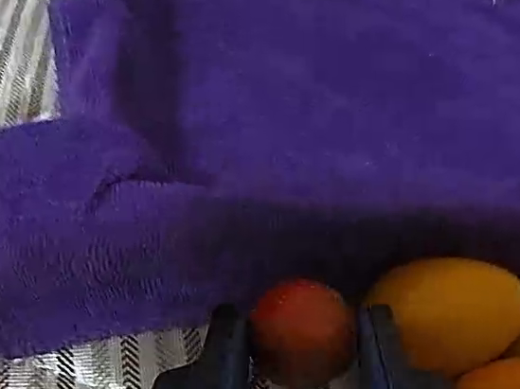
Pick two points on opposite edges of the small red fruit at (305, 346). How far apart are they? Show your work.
True size ≈ 2.3 cm
Edge pixels: (295, 280), (312, 387)
Size in the image = √((312 - 295)² + (387 - 280)²) = 108 px
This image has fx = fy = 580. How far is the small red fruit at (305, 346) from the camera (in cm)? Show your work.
Distance from the camera = focal length · true size / size in the image = 580 · 2.3 / 108 = 12.4 cm
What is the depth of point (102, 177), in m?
0.12
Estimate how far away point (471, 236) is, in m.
0.14
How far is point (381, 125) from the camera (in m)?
0.21
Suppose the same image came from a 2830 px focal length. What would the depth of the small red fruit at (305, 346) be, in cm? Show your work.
Distance from the camera = focal length · true size / size in the image = 2830 · 2.3 / 108 = 60.3 cm
